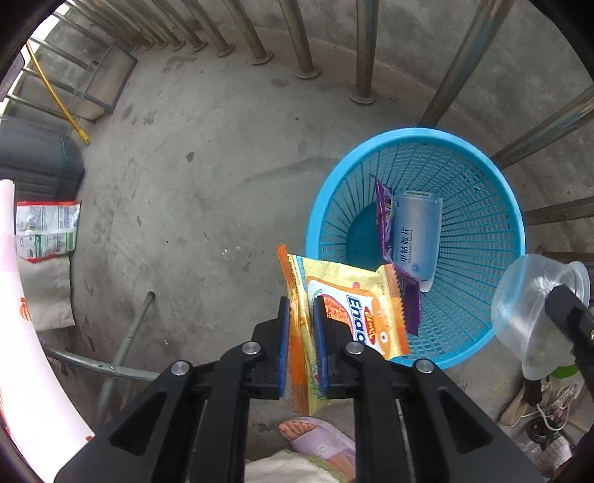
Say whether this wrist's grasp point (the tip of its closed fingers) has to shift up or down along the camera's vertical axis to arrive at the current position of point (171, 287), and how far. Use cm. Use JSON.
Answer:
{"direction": "down", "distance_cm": 5.6}

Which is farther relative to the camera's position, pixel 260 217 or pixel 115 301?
pixel 115 301

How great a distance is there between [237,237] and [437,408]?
17.97 inches

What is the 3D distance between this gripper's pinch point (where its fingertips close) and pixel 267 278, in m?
0.330

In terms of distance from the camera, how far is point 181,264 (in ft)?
1.605

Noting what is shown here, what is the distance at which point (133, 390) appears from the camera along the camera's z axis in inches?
21.25

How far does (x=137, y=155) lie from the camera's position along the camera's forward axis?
53.1 centimetres

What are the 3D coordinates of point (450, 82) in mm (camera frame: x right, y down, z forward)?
(197, -214, 184)

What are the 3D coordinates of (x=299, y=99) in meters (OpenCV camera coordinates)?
(0.006, -0.334, 0.435)

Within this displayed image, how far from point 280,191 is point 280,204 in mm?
27

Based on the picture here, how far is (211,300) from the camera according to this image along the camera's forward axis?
0.474 meters

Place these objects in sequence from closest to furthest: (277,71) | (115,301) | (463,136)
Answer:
(463,136), (277,71), (115,301)

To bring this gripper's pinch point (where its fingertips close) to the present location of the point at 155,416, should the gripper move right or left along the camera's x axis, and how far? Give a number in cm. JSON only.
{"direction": "left", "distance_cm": 4.4}

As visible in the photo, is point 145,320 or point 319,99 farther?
point 145,320

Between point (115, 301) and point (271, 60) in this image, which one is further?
point (115, 301)

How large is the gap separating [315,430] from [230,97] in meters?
0.819

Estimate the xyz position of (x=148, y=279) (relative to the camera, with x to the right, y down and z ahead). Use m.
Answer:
(-0.387, 0.078, 0.510)

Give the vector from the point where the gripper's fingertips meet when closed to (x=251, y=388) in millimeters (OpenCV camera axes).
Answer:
(-14, 10, -66)

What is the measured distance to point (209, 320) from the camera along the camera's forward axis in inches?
18.72

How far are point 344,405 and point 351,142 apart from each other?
57.5cm

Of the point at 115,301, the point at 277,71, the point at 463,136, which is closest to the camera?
the point at 463,136

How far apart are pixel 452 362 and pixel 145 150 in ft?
2.660

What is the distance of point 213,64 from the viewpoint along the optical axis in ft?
1.571

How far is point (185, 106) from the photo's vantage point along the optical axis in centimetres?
49.6

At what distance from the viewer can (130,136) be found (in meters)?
0.543

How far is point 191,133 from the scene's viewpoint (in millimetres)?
491

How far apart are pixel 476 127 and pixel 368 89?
0.826ft
